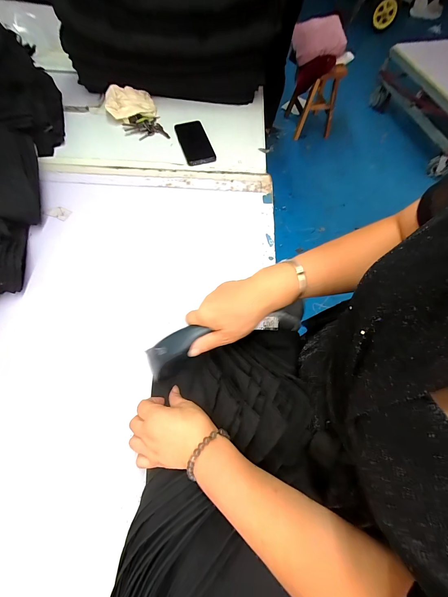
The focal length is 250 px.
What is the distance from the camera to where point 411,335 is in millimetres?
160

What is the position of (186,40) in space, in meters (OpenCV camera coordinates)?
(-0.094, -0.647, 0.622)

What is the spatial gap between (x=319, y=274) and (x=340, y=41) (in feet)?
8.099

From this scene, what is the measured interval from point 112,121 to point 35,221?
0.392 m

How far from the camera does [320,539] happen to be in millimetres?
226

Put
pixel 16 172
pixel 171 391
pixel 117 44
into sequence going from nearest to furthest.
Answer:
pixel 171 391, pixel 16 172, pixel 117 44

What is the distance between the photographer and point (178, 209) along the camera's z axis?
0.620 metres

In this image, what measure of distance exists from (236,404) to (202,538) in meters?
0.152

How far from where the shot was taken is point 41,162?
0.640 meters

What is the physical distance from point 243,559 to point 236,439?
0.125 meters

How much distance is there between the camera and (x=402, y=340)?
164mm

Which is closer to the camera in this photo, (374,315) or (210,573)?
(374,315)

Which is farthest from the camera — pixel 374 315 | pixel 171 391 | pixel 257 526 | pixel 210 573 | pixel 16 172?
pixel 16 172

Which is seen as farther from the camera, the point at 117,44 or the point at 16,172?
the point at 117,44

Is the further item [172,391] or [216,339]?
[172,391]

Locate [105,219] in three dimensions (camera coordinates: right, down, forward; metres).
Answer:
(-0.284, -0.189, 0.596)

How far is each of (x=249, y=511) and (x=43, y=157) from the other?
86.0cm

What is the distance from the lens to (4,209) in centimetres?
47.8

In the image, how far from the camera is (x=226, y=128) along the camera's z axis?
0.829m

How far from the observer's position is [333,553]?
8.58 inches

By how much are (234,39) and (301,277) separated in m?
0.720

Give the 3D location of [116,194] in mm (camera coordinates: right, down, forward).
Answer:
(-263, -253, 607)

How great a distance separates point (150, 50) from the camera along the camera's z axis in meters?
0.685
